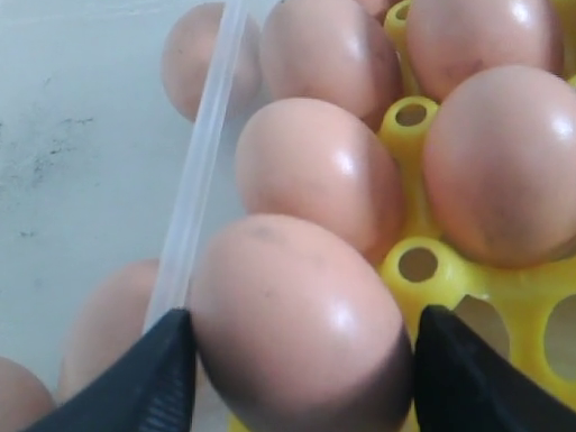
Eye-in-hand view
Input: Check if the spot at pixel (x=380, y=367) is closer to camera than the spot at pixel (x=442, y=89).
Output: yes
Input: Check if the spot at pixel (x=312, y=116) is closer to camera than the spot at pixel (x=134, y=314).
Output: yes
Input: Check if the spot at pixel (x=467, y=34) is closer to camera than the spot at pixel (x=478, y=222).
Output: no
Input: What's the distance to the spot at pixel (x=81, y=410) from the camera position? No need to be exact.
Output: It's about 0.08 metres away.
